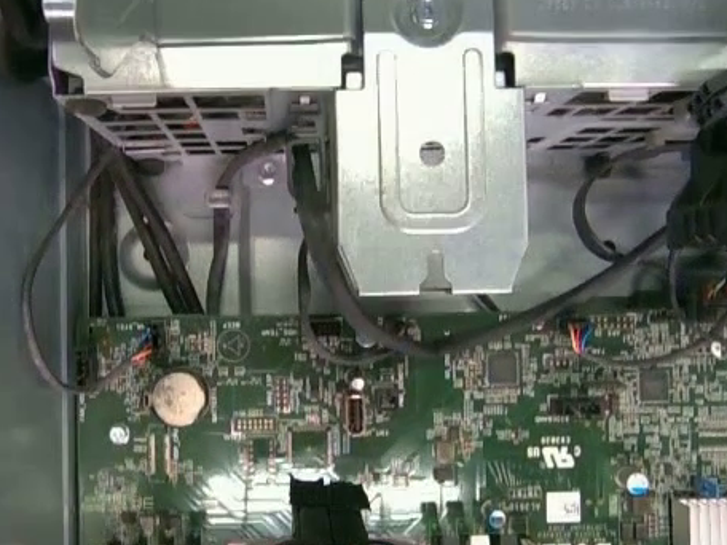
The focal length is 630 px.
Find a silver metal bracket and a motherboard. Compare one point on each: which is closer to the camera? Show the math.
Silver metal bracket: at (428, 137), depth ≈ 16.2 cm
Motherboard: at (648, 485), depth ≈ 24.2 cm
Depths: 16.2 < 24.2
Closer to the camera: silver metal bracket
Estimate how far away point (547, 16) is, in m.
0.163
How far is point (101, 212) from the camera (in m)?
0.259
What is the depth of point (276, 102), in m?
0.179
